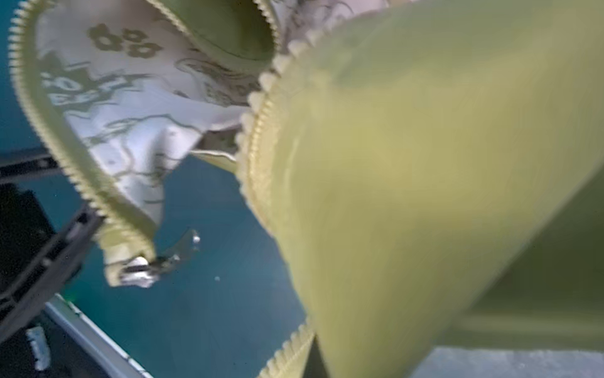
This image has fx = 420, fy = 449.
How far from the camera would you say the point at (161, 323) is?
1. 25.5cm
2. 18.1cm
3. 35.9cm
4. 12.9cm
3
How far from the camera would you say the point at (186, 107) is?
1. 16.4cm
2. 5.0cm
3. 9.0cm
1
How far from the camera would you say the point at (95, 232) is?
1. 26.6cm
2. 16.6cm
2
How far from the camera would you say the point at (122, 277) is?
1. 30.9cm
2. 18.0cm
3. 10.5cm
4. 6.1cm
2
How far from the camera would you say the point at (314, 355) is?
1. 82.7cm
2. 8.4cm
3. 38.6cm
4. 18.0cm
2
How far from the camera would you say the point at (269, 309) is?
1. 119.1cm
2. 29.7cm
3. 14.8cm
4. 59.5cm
2
